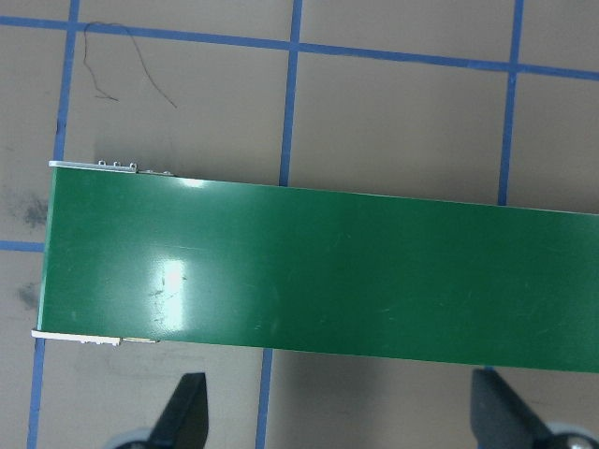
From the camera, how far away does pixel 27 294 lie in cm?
46.1

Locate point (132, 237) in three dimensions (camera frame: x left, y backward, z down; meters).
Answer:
(0.159, -0.403, 0.012)

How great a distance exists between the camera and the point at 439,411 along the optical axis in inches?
18.56

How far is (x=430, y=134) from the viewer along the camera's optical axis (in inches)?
18.82

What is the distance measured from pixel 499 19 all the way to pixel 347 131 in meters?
0.214

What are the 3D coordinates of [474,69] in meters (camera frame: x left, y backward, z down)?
(-0.190, -0.481, -0.172)

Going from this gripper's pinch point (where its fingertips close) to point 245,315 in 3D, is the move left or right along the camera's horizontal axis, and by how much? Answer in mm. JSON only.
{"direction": "left", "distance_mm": 66}

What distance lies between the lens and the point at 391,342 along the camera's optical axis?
405 millimetres

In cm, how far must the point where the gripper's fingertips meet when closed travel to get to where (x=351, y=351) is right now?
25.2

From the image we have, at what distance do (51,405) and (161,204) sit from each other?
259 millimetres

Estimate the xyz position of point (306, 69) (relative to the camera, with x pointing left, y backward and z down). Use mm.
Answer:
(-3, -476, -169)

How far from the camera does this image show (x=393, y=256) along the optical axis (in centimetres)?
40.8

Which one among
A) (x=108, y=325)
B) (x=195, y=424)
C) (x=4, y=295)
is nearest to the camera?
(x=195, y=424)

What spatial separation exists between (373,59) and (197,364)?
385 mm

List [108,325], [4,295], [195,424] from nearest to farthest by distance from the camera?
[195,424] → [108,325] → [4,295]

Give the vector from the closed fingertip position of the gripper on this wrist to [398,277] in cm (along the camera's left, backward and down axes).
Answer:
(-7.7, -24.7, -0.8)

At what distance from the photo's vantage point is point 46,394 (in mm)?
460

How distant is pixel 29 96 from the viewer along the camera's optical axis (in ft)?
1.529

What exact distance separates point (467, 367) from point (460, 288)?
0.121m

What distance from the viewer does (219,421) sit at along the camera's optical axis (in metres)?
0.464

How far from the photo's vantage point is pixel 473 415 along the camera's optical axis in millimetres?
145

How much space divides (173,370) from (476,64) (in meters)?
0.473

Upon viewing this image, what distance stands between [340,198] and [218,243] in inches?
4.80

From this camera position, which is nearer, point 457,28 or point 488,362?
point 488,362

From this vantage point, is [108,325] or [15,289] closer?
[108,325]

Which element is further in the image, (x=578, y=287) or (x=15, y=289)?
(x=15, y=289)

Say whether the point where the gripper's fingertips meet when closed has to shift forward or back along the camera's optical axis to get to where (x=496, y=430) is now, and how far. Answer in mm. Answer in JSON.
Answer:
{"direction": "back", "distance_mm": 34}
